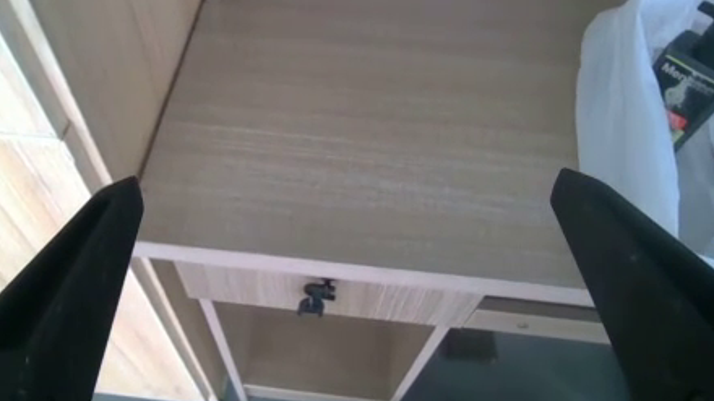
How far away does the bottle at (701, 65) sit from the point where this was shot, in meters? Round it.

Estimated at 0.46 m.

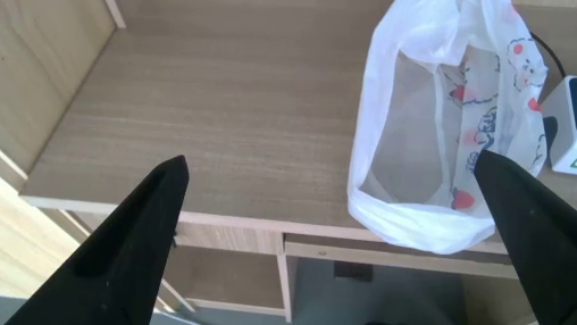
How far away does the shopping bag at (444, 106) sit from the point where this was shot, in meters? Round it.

Estimated at 0.51 m.

